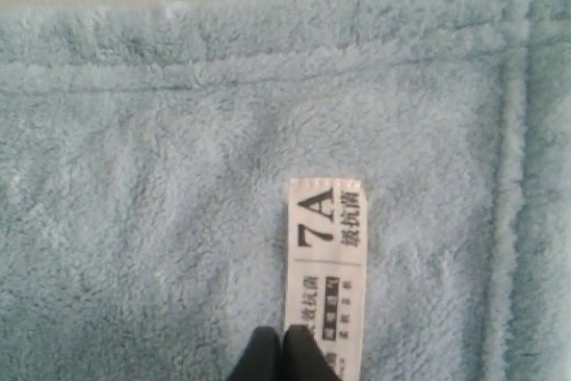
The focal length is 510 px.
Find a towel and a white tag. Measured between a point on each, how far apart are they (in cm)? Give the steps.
Towel: pixel (132, 143), depth ≈ 14.4 cm
White tag: pixel (326, 207), depth ≈ 13.3 cm
Difference across the image ≈ 5.7 cm
Depth difference = 14.4 − 13.3 = 1.1 cm
Total distance = √(difference across the image² + depth difference²) = √(5.7² + 1.1²) = 5.8 cm
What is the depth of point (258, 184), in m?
0.139
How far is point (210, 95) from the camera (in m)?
0.142
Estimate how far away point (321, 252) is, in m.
0.131
